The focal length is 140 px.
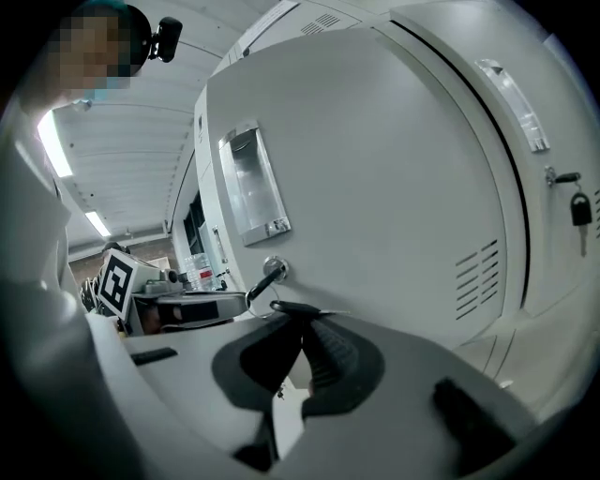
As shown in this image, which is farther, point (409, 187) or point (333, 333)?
point (409, 187)

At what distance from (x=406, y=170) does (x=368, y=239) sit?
8.3 cm

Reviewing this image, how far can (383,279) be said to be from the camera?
146 millimetres

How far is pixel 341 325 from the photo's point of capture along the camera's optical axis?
0.242ft

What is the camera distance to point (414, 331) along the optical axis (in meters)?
0.13

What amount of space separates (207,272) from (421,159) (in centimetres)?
161.6

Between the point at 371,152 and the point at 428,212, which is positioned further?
the point at 371,152

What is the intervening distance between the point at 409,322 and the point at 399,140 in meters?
0.21

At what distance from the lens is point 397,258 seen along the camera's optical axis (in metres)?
0.14

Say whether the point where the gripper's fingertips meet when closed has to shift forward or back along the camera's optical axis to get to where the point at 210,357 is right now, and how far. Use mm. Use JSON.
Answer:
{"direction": "back", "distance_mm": 67}

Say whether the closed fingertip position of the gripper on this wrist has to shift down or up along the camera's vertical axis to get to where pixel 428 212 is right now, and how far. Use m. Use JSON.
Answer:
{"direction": "up", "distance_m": 0.078}

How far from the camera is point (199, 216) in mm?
2623

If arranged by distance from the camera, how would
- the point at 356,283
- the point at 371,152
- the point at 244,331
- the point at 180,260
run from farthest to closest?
the point at 180,260 > the point at 356,283 > the point at 371,152 > the point at 244,331

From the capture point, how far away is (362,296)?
6.43 inches

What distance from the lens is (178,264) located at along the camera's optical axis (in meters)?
3.24

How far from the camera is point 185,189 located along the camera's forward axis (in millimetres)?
2125

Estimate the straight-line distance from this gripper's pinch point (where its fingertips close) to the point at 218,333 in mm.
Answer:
60

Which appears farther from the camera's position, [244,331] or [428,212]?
[428,212]

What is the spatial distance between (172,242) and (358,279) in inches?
198.16

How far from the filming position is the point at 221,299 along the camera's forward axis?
13.4 cm

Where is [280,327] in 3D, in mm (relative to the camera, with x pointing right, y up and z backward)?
(-12, -53, -76)

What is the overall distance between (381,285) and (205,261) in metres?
1.61

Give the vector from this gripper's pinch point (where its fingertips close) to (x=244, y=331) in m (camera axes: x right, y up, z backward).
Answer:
(-0.024, 0.003, 0.042)

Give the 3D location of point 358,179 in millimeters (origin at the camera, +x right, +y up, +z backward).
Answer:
(64, 67, -147)

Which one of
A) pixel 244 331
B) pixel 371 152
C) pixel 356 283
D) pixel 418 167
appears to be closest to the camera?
pixel 244 331

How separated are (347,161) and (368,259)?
117mm

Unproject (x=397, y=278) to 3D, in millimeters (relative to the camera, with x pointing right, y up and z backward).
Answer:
(106, -45, -137)
